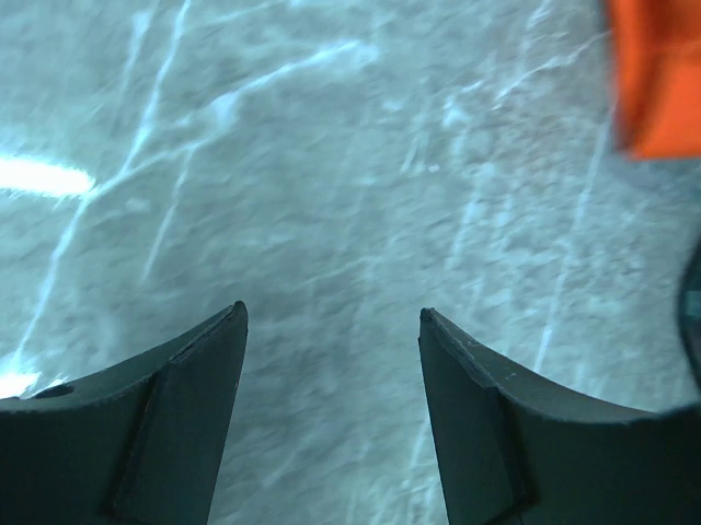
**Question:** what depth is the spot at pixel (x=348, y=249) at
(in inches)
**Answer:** 8.7in

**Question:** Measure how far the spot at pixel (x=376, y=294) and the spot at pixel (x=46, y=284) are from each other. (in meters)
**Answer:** 0.146m

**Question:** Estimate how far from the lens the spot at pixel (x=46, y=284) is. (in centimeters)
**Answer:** 15.5cm

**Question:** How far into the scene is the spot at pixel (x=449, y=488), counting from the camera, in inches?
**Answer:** 4.2in

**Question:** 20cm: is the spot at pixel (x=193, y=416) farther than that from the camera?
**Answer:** No

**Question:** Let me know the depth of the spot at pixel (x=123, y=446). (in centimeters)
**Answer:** 7.1cm

